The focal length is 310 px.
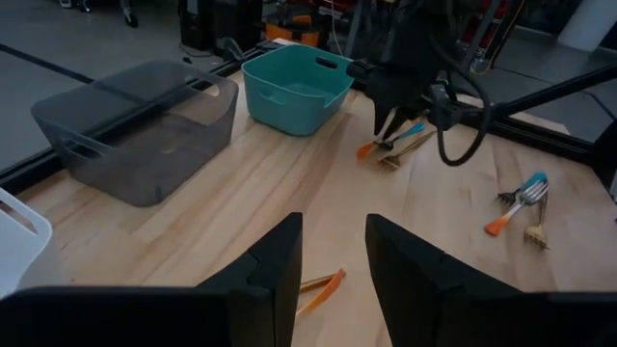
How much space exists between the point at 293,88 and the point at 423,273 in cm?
59.6

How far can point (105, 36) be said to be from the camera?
2798 mm

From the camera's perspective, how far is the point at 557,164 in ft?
1.931

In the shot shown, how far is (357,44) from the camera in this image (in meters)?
3.016

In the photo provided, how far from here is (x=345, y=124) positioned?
1.827ft

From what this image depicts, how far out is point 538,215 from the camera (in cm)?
45.2

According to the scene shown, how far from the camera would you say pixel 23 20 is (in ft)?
8.963

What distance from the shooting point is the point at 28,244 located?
0.800 feet

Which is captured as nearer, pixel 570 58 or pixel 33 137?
pixel 33 137

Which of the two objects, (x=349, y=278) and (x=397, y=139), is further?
(x=397, y=139)

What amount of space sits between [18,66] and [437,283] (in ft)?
9.880

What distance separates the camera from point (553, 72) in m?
3.799

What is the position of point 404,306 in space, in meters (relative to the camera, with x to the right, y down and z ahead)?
(0.023, 0.031, 0.075)

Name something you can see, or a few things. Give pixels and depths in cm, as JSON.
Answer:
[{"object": "orange-handled fork", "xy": [326, 285], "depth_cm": 29.1}]

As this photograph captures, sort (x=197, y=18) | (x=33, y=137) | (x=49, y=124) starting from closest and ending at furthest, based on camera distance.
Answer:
(x=49, y=124) → (x=33, y=137) → (x=197, y=18)

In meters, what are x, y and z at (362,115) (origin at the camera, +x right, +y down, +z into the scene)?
(0.098, -0.117, 0.595)

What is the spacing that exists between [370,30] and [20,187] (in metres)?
3.138

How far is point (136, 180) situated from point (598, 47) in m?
5.597
